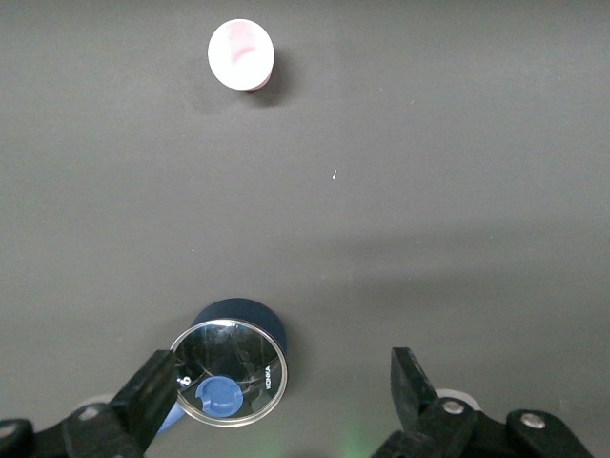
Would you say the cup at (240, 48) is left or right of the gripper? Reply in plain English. Left for the cup at (240, 48).
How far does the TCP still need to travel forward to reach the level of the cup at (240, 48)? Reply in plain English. 29.9 cm or so.
